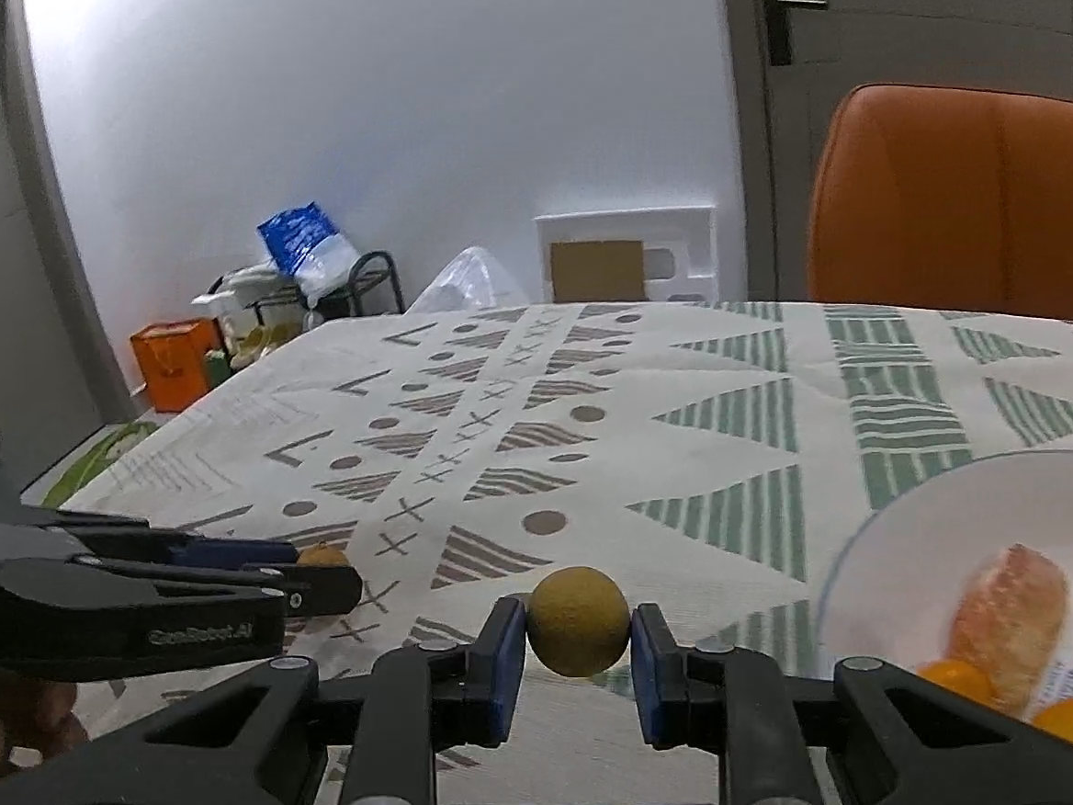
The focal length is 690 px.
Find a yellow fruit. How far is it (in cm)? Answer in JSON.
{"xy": [575, 610], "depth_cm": 13.0}
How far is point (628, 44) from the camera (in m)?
1.43
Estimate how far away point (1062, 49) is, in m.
1.09
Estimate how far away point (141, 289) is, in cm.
227.7
